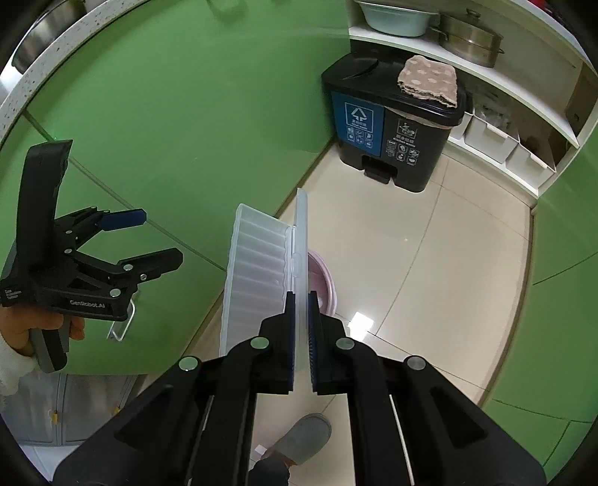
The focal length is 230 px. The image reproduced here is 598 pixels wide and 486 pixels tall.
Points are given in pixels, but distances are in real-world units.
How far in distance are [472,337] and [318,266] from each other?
58.0 cm

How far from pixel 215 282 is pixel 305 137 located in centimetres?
51.8

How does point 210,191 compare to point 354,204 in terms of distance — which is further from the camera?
point 354,204

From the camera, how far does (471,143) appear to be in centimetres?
65.3

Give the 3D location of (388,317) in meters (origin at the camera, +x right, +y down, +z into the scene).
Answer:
(0.260, 0.217, 0.609)

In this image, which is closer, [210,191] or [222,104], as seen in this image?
[222,104]

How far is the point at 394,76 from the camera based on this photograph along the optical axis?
46.8 centimetres

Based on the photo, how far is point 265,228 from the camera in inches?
6.75

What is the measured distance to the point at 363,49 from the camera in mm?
583

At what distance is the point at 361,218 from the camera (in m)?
0.744

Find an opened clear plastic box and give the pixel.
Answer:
(258,269)

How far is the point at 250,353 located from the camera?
0.070 meters

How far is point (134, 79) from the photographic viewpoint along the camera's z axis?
19.7 cm

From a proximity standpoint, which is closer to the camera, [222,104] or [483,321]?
[222,104]

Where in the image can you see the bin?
[325,283]

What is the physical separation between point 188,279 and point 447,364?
2.517 ft

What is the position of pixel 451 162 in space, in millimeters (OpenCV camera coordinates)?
(636, -334, 763)

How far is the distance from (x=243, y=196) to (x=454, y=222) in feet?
2.270

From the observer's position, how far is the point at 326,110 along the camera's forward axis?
27.04 inches
